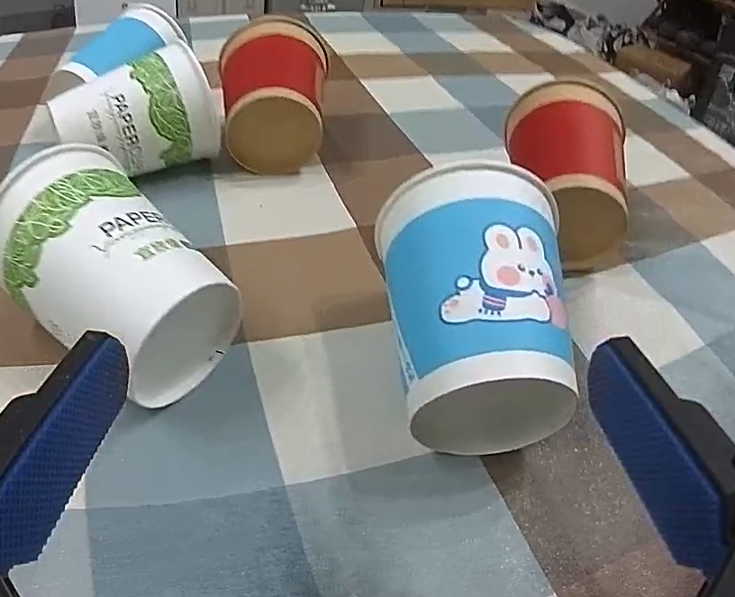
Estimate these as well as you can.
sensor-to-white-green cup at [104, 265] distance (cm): 17.7
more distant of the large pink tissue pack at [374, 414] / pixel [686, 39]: No large pink tissue pack in this image.
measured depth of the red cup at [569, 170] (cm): 26.8
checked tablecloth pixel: [298, 557]
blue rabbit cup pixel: [475, 301]
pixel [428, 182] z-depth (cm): 20.6
